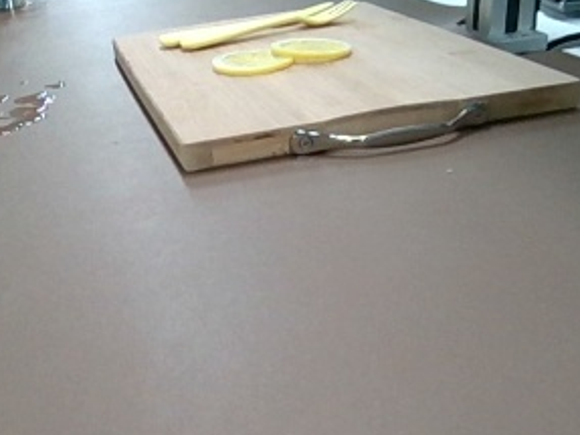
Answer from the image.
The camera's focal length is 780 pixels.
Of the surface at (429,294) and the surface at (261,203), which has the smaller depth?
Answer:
The surface at (429,294)
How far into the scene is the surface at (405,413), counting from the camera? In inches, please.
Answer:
9.2 inches
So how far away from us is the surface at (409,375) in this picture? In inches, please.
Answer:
9.9 inches
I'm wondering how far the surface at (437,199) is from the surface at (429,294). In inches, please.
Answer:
3.5 inches
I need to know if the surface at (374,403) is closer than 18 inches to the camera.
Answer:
Yes
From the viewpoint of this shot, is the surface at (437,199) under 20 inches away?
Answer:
Yes
